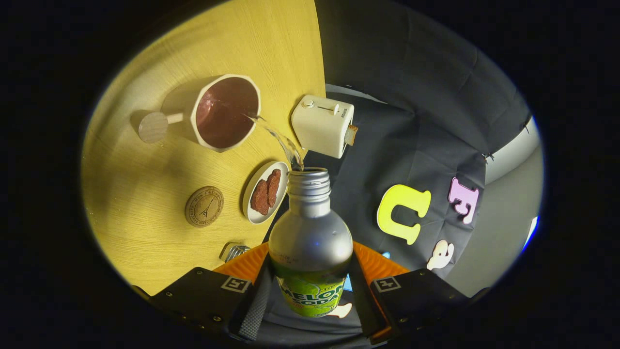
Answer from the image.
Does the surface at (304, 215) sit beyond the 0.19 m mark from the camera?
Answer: nope
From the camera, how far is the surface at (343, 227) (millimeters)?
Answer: 107 mm.
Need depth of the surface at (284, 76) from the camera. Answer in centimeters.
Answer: Estimated at 29.6 cm.
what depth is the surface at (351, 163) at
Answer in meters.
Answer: Estimated at 0.768 m.
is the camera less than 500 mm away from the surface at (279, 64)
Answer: yep
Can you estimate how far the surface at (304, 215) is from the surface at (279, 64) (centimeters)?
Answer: That's roughly 36.0 cm.
